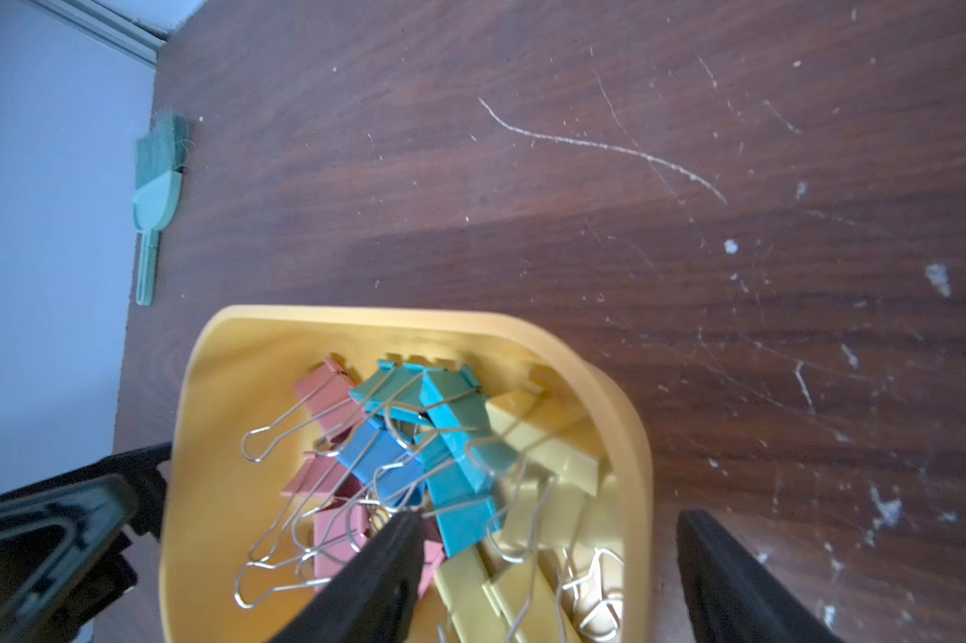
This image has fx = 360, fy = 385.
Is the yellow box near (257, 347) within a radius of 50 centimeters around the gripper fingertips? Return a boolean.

true

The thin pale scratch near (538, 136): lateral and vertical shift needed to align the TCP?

right 0.1 centimeters, up 8.6 centimeters

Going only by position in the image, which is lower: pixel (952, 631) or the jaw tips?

pixel (952, 631)

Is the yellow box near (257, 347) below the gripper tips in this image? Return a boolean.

false

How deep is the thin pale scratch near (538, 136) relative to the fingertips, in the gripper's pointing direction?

14.4 centimeters

